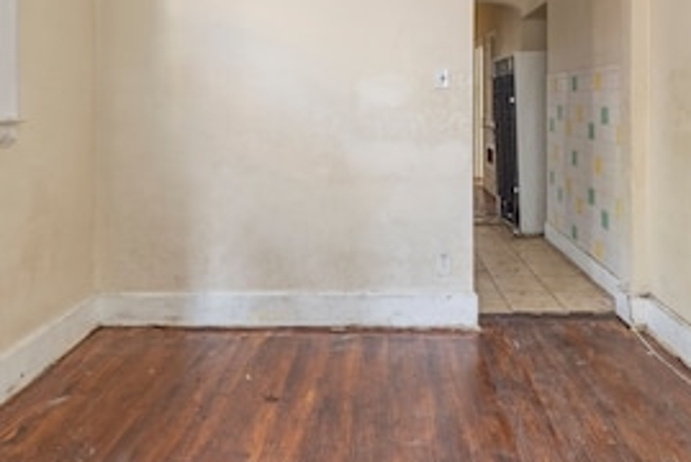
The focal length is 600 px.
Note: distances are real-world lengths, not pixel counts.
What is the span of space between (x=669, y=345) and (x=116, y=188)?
3004 mm

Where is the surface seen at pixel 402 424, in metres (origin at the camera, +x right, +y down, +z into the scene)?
(0.24, 0.71, 2.45)

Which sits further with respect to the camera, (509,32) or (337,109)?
(509,32)

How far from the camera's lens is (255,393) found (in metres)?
2.75

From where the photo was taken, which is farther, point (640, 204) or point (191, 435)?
point (640, 204)

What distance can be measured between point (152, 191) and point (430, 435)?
199 cm

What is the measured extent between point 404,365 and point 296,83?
61.4 inches

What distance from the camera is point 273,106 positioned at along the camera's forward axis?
3.27 m

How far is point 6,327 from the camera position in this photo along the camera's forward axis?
2791 mm

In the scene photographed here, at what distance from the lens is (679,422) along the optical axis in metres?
2.34

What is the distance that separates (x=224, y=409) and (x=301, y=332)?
0.81 meters

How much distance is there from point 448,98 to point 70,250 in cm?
208

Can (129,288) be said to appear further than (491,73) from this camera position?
No

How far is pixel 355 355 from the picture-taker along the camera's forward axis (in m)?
3.08

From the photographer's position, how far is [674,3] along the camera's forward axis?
2.65 metres

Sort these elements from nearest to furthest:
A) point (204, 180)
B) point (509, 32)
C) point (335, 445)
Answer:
point (335, 445) → point (204, 180) → point (509, 32)

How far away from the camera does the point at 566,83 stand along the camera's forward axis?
428 cm

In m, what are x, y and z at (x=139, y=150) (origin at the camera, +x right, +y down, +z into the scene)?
(-1.10, -0.48, 3.40)

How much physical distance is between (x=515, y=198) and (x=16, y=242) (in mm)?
4147

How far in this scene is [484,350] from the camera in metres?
3.06

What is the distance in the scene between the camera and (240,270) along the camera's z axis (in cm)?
345

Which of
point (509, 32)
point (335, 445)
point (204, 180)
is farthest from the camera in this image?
point (509, 32)

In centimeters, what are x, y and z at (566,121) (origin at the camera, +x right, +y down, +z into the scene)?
(172, -85, 435)
